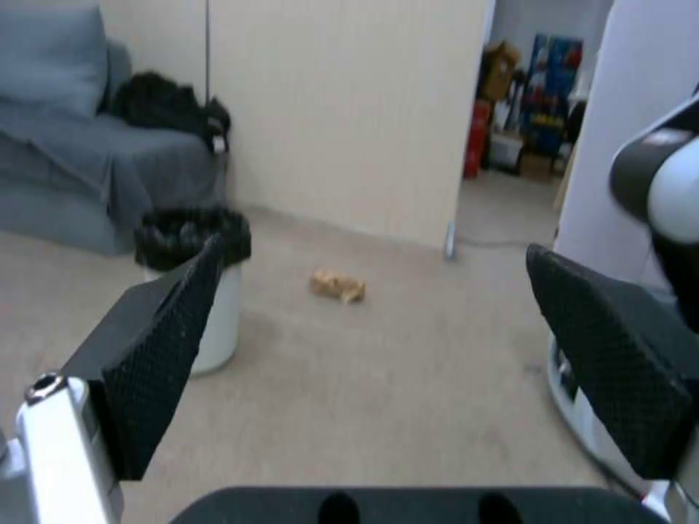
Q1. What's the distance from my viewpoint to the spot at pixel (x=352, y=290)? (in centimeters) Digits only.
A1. 119.8

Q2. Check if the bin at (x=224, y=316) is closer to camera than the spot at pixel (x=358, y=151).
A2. Yep.

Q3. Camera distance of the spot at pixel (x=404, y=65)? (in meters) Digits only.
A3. 1.611

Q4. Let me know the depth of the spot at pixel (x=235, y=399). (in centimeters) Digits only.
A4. 78.0

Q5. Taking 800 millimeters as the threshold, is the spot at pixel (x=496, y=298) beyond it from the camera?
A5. Yep.

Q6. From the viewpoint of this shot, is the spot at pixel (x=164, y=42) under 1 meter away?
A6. Nope.

